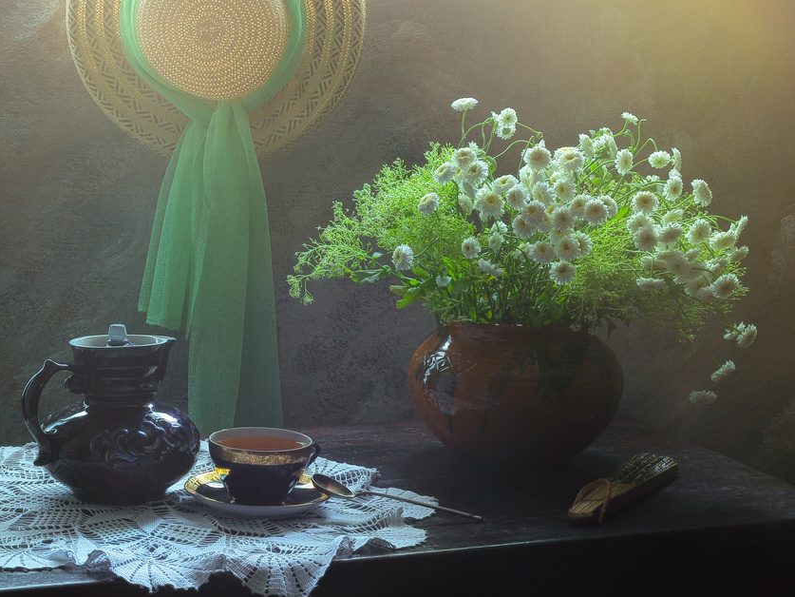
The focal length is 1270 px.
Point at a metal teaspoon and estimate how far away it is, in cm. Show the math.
Position in the image: (350, 493)
Edges: (311, 480), (482, 518)
Size in the image = √((482 - 311)² + (518 - 480)²) = 175 px
True size ≈ 16.9 cm
Distance from the camera = focal length × true size / size in the image = 1270 × 16.9 / 175 = 122.6 cm
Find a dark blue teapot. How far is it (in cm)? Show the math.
Position in the image: (112, 420)
Edges: (91, 337), (133, 502)
Size in the image = √((133 - 91)² + (502 - 337)²) = 170 px
True size ≈ 15.6 cm
Distance from the camera = focal length × true size / size in the image = 1270 × 15.6 / 170 = 116.5 cm
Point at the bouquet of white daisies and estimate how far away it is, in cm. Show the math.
Position in the image: (542, 235)
Edges: (333, 216), (744, 258)
Size in the image = √((744 - 333)² + (258 - 216)²) = 413 px
True size ≈ 42.0 cm
Distance from the camera = focal length × true size / size in the image = 1270 × 42.0 / 413 = 129.2 cm
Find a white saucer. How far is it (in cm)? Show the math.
Position in the image: (229, 507)
Edges: (185, 490), (328, 497)
Size in the image = √((328 - 185)² + (497 - 490)²) = 143 px
True size ≈ 13.4 cm
Distance from the camera = focal length × true size / size in the image = 1270 × 13.4 / 143 = 119.0 cm
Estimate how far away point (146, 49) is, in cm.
168.2
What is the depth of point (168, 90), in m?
1.730
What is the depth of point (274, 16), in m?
1.711
